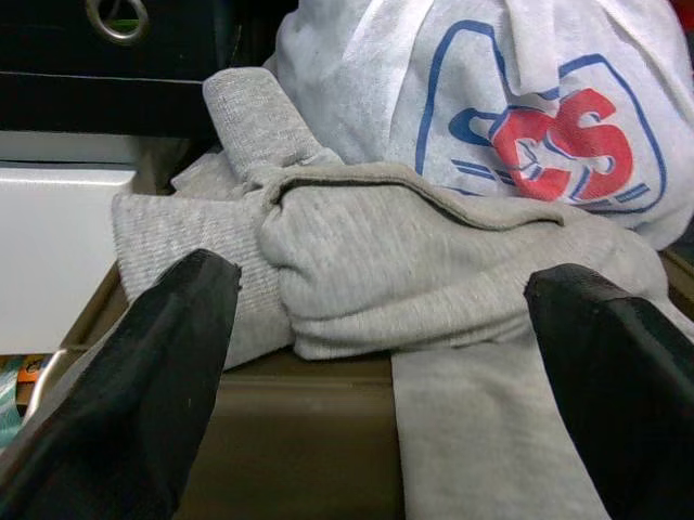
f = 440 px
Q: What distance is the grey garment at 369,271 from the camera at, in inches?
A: 5.6 inches
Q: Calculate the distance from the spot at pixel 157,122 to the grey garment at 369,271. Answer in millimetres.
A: 155 millimetres
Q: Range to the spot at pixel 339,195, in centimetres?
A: 14.5 centimetres
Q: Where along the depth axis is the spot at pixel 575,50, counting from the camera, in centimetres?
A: 23.0 centimetres
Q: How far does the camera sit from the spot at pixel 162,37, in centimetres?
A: 20.6 centimetres
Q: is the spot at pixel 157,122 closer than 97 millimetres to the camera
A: no
